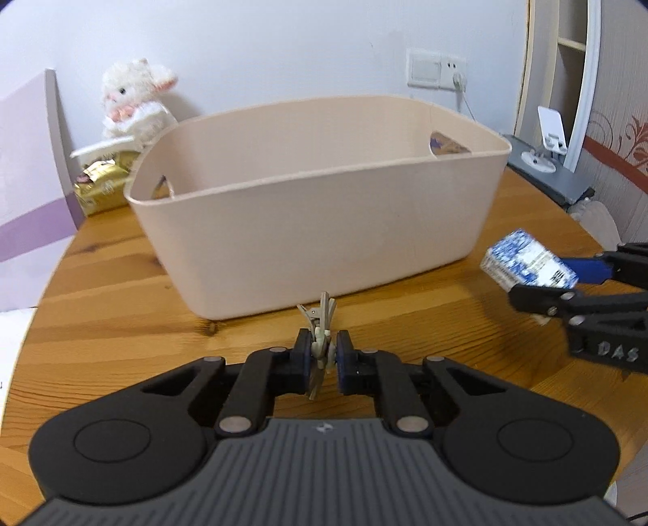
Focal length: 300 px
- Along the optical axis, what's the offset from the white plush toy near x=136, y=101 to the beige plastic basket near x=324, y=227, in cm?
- Roughly -21.5 cm.
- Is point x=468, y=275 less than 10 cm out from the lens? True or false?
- False.
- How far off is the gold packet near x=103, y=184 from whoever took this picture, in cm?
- Roughly 36.2 cm.
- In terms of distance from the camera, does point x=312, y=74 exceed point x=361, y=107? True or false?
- True.
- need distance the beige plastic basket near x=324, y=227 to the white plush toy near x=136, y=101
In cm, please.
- Roughly 47.1 cm.
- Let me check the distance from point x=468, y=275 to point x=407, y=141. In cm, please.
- Roughly 19.0 cm.
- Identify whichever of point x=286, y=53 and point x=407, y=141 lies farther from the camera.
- Point x=286, y=53.
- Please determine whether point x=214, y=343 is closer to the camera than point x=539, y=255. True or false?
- False.
